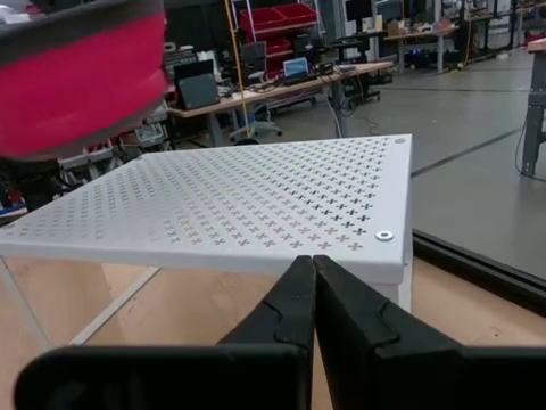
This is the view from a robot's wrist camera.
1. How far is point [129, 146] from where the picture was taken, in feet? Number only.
7.5
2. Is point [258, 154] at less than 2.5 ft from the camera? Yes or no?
yes
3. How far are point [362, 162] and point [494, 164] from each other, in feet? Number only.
9.3
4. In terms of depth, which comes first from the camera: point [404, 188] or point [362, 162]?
point [404, 188]
